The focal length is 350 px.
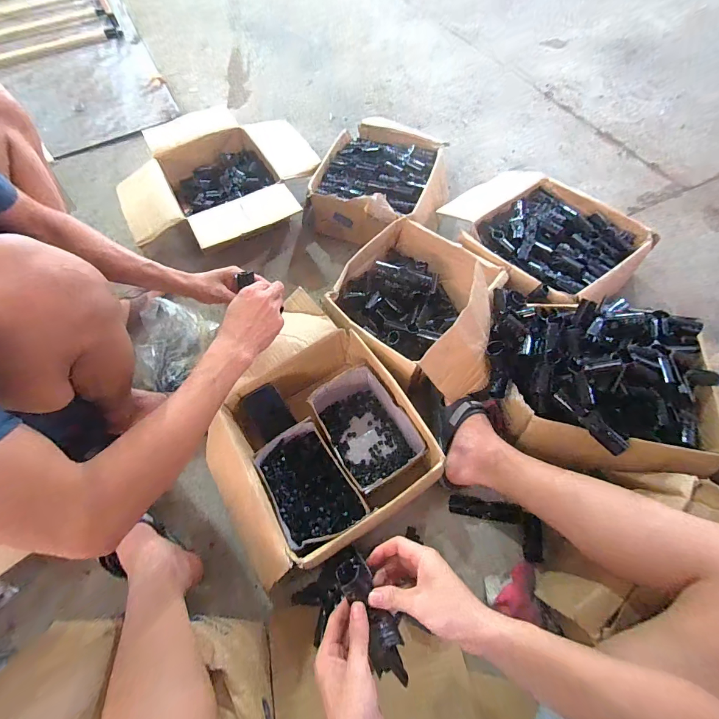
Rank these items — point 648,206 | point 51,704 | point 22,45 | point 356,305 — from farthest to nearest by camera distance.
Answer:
1. point 22,45
2. point 648,206
3. point 356,305
4. point 51,704

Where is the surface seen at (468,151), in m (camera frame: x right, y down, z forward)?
(0.382, -0.727, 1.227)

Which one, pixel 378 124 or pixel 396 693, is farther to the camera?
pixel 378 124

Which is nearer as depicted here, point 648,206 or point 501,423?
point 501,423

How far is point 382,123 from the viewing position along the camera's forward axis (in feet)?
3.62

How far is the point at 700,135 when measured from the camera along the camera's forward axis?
1200mm

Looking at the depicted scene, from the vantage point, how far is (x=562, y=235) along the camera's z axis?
85.7 cm

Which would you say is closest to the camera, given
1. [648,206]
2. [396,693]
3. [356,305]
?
[396,693]

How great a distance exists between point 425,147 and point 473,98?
1.965 ft

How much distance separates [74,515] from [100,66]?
2066 millimetres

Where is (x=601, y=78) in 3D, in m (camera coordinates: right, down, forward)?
(0.981, -1.139, 1.424)

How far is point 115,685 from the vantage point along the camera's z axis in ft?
1.38

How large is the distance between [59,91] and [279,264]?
1.36 meters

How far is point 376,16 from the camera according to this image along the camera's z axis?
1722 millimetres

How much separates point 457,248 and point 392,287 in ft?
0.59

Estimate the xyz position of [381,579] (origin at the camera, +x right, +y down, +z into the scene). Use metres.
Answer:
(0.028, 0.273, 0.436)

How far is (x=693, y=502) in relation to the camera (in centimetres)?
55.6

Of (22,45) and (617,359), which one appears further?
(22,45)

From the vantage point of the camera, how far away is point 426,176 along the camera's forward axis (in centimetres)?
95.5

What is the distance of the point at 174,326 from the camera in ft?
2.86

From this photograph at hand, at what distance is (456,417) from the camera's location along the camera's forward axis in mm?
663

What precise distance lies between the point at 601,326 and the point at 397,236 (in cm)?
49.8

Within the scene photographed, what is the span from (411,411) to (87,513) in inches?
18.28
